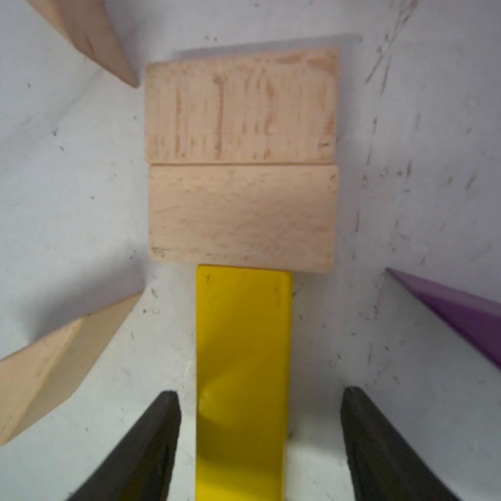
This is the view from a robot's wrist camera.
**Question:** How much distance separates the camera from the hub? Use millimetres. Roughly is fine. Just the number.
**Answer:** 88

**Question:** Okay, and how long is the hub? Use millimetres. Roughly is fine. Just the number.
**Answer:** 62

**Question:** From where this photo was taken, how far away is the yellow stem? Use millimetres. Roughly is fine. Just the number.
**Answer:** 94

